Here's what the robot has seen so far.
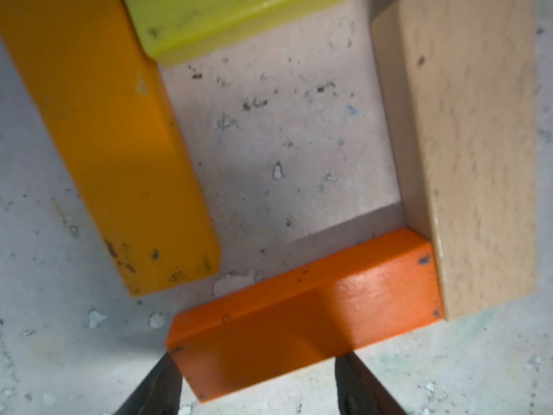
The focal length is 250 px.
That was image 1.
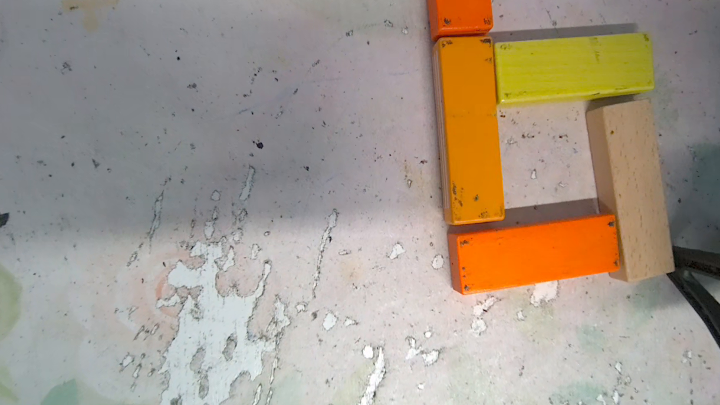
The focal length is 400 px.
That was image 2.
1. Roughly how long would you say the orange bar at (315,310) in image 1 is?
close to 8.7 cm
